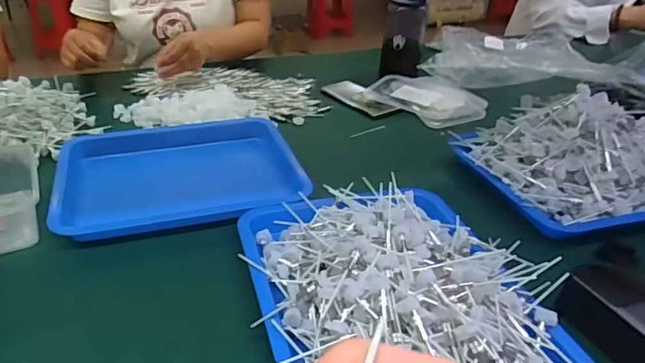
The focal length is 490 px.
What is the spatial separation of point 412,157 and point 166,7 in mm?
673

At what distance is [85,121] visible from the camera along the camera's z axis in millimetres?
842

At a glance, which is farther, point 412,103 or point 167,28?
point 167,28

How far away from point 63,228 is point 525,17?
1450 millimetres

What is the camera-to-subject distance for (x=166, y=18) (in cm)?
109.2

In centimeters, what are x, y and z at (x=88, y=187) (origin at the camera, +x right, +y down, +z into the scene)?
(-36.3, 0.9, 72.8)

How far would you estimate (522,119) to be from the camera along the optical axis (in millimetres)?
728

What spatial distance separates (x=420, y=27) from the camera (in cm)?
103.1

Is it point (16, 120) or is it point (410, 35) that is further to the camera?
point (410, 35)

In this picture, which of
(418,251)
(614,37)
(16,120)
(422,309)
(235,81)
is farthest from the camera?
(614,37)

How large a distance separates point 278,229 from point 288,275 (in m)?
0.099

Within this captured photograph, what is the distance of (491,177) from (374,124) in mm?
258

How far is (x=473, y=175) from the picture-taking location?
0.730m

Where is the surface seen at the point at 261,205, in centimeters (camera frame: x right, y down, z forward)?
(-7.8, 3.1, 60.2)

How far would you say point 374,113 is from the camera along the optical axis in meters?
0.946

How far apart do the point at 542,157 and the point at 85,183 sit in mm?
664

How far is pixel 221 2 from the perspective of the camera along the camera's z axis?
1.106 m

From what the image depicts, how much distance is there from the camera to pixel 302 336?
1.435 ft

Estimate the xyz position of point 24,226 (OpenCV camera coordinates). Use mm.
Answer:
(-369, 55, 570)

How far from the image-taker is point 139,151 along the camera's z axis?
0.769 metres

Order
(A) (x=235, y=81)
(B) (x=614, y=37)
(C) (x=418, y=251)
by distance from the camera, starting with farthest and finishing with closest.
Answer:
(B) (x=614, y=37) > (A) (x=235, y=81) > (C) (x=418, y=251)

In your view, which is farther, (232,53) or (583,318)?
(232,53)

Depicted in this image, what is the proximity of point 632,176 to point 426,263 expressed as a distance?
1.260ft
